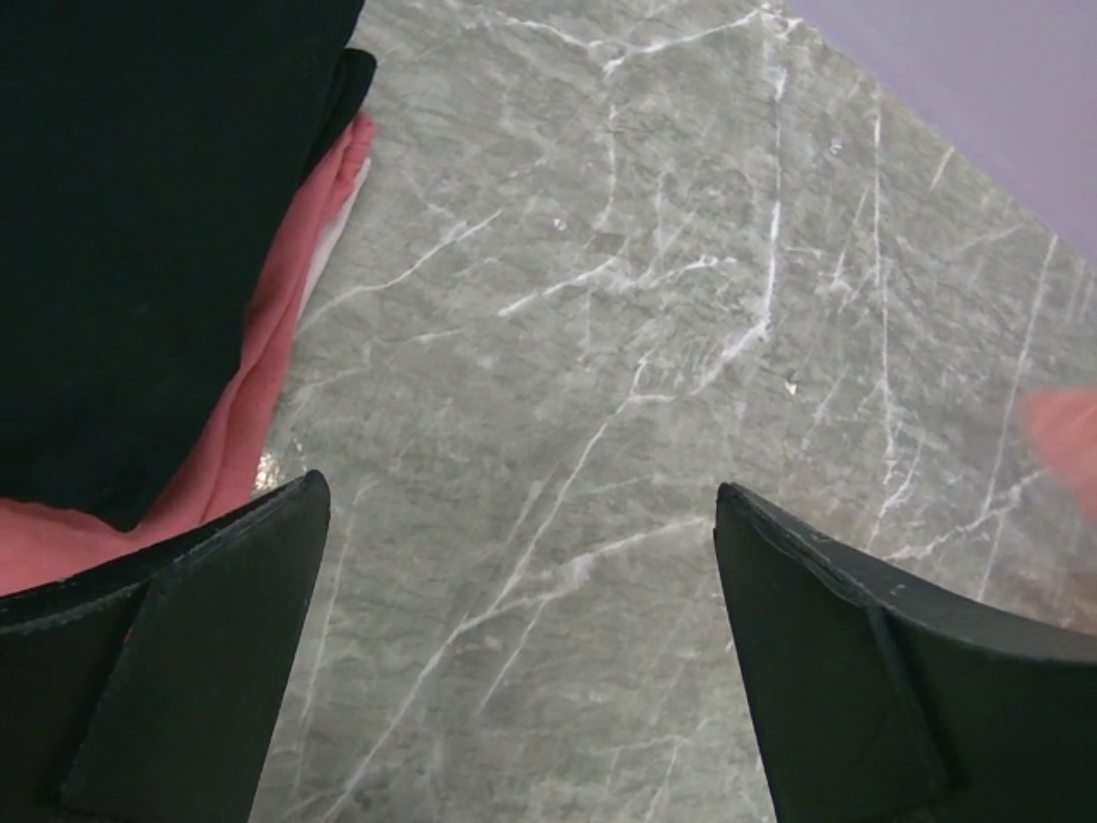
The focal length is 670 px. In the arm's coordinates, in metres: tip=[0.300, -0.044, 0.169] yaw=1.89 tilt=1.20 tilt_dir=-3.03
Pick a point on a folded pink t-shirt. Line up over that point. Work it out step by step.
Folded pink t-shirt: at (257, 395)
Going straight down, the gripper lands at: (358, 540)
Offset right in the picture ≈ -0.050 m
Offset up in the picture ≈ 0.044 m
Picture right, in the arm's axes = (cos(yaw), sin(yaw)) = (cos(1.89), sin(1.89)) = (-0.314, 0.949)
Picture up, in the arm's axes = (-sin(yaw), cos(yaw)) = (-0.949, -0.314)
Move = offset right * picture right + offset up * picture up = -0.050 * (-0.314, 0.949) + 0.044 * (-0.949, -0.314) = (-0.026, -0.061) m
Goal = tip + move = (0.300, -0.044) + (-0.026, -0.061) = (0.274, -0.105) m
Length of the move = sqrt((-0.026)^2 + (-0.061)^2) = 0.066 m
Lined up before moving (within 0.02 m)? 0.066 >= 0.02, so no
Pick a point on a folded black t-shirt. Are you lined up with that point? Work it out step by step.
Folded black t-shirt: at (137, 206)
Going straight down, the gripper lands at: (358, 540)
Offset right in the picture ≈ -0.089 m
Offset up in the picture ≈ 0.078 m
Picture right, in the arm's axes = (cos(yaw), sin(yaw)) = (cos(1.89), sin(1.89)) = (-0.314, 0.949)
Picture up, in the arm's axes = (-sin(yaw), cos(yaw)) = (-0.949, -0.314)
Move = offset right * picture right + offset up * picture up = -0.089 * (-0.314, 0.949) + 0.078 * (-0.949, -0.314) = (-0.046, -0.109) m
Goal = tip + move = (0.300, -0.044) + (-0.046, -0.109) = (0.254, -0.153) m
Length of the move = sqrt((-0.046)^2 + (-0.109)^2) = 0.118 m
Lined up (within 0.02 m)? 0.118 >= 0.02, so no
